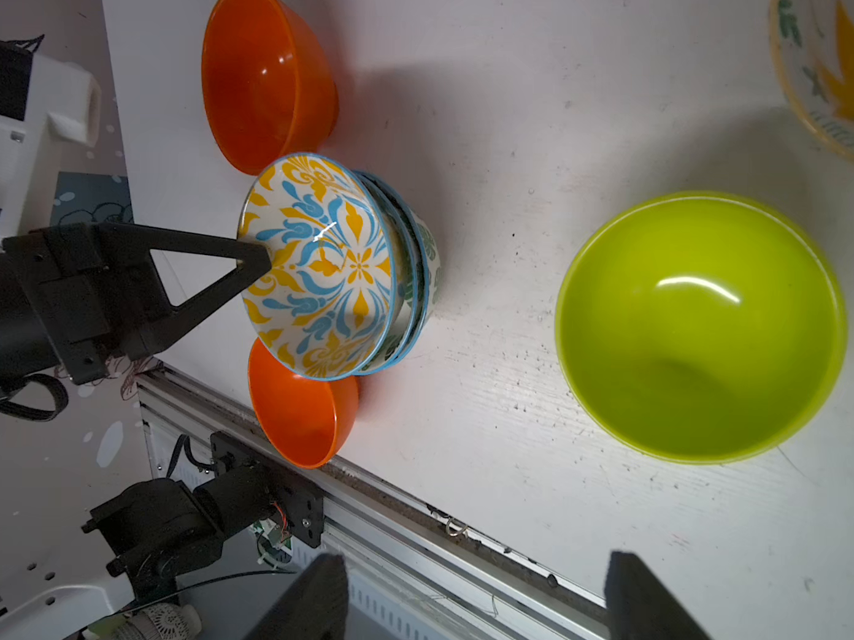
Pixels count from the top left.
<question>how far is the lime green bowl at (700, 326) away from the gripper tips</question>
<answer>About 17.7 cm</answer>
